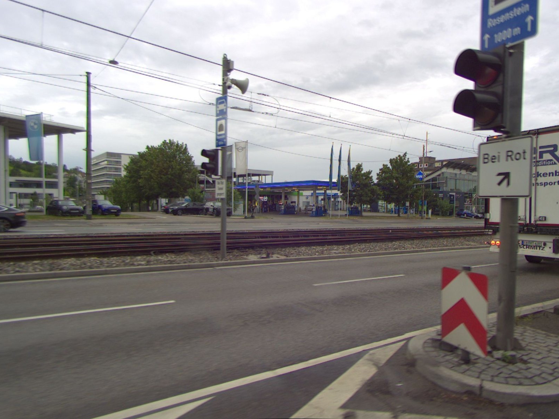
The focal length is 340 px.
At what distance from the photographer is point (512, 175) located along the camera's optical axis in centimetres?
339

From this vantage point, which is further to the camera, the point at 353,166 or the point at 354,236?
the point at 353,166

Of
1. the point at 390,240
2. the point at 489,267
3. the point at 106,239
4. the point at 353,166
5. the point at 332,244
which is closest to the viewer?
the point at 489,267

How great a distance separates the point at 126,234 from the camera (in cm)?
1543

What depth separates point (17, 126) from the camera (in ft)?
125

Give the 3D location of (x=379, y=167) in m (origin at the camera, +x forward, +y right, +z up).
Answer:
(55.93, 16.58, 6.68)

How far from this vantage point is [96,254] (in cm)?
1047

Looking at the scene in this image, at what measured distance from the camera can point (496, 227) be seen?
9875 millimetres

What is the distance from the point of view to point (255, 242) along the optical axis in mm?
13424

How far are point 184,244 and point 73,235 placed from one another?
574 centimetres

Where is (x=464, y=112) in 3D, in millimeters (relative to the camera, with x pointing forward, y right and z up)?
(3677, 2030, 1020)

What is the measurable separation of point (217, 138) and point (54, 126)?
3596 cm

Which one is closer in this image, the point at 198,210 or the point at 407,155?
the point at 198,210

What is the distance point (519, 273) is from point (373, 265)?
13.2ft

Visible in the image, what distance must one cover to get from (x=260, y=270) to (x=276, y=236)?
682 cm

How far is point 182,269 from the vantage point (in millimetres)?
9067

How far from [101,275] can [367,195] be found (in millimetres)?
44493

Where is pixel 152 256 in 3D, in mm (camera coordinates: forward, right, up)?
(10178, -3666, -1300)

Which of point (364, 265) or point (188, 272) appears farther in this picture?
point (364, 265)

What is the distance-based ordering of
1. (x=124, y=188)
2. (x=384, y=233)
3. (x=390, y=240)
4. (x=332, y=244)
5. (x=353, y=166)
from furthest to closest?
1. (x=124, y=188)
2. (x=353, y=166)
3. (x=384, y=233)
4. (x=390, y=240)
5. (x=332, y=244)

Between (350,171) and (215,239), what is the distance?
41.9 m

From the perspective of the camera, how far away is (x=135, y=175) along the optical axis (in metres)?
61.1

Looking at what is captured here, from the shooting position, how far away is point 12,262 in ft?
28.3
